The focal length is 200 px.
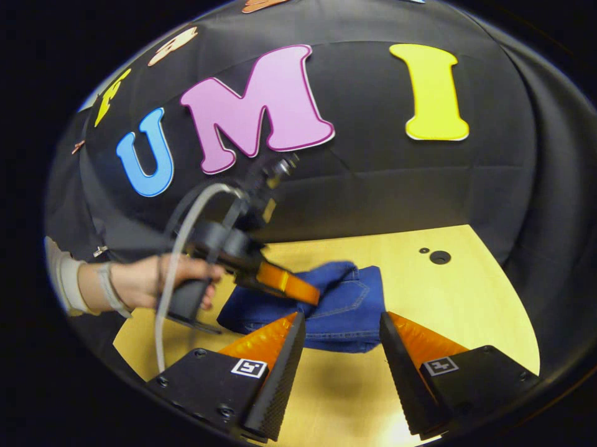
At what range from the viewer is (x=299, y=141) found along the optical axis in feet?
1.367

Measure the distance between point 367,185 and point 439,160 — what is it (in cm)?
20.0

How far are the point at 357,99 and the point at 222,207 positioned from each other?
0.519 m

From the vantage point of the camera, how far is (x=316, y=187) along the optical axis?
0.501 m

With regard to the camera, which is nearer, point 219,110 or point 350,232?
point 219,110

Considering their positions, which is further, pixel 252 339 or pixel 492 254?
pixel 492 254

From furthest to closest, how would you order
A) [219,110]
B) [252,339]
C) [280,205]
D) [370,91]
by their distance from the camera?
[280,205] → [219,110] → [370,91] → [252,339]

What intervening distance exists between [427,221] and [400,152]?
0.257 meters

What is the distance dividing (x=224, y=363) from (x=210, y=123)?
54.2cm

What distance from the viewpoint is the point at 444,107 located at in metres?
0.268

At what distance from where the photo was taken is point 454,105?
0.836 feet

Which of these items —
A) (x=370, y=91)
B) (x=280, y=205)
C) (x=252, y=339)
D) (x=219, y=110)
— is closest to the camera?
(x=252, y=339)

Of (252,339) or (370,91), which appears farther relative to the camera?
(370,91)

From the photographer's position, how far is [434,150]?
0.349m

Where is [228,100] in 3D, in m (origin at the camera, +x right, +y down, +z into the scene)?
(-0.187, -0.332, 0.372)

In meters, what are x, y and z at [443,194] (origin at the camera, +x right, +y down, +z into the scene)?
(0.374, -0.093, 0.417)

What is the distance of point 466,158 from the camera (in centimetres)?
33.0

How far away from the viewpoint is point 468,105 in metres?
0.239

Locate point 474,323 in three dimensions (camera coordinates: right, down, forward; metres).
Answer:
(0.301, 0.207, 0.205)

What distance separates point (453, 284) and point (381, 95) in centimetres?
48.3

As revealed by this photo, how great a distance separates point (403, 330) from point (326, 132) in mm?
422

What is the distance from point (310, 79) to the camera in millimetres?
313

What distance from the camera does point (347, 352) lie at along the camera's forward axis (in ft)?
0.850
